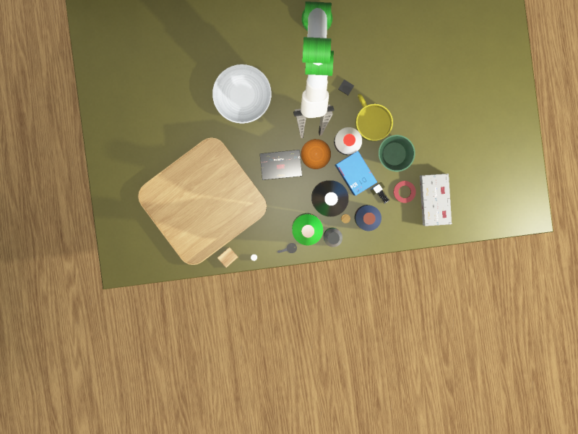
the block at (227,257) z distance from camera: 4.50 metres.
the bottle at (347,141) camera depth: 4.30 metres.
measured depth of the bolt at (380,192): 4.50 metres.
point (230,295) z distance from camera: 5.34 metres.
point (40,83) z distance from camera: 5.33 metres.
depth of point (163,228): 4.52 metres.
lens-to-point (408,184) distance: 4.50 metres.
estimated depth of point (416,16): 4.51 metres.
